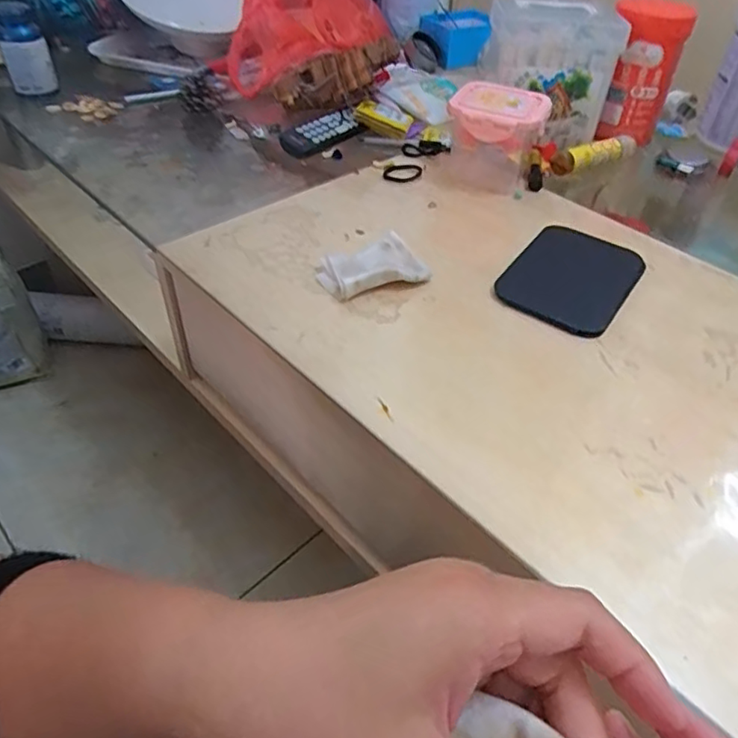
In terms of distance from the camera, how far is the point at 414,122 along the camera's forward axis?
0.838 m

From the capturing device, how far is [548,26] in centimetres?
70.1

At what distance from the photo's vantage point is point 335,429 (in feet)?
1.576

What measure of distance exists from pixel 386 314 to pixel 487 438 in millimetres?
161

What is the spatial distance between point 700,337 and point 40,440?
1056 mm

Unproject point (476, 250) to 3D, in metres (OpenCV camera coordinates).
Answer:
(0.114, -0.126, 0.604)

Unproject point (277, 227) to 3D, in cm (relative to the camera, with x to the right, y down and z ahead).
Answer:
(-9.8, -15.5, 62.9)

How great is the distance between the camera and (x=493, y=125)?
63.4 cm

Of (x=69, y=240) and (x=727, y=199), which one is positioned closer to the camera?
(x=727, y=199)

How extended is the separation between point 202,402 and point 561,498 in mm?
468

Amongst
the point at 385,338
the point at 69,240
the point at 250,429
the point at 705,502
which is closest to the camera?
the point at 705,502

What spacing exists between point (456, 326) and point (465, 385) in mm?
73

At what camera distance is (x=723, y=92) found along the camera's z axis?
2.589 feet

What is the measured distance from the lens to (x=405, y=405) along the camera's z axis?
45.3 cm

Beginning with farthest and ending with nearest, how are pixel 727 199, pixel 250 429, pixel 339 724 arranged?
pixel 727 199, pixel 250 429, pixel 339 724

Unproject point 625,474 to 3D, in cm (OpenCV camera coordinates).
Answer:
(18.1, 7.3, 40.7)

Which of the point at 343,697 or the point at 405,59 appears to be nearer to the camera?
the point at 343,697

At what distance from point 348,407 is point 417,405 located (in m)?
0.053

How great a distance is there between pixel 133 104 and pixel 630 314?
0.766m

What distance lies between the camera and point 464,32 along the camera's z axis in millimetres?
1018

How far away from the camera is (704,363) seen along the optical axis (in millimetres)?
491

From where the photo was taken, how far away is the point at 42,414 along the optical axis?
3.602 ft

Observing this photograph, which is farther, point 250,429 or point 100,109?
point 100,109
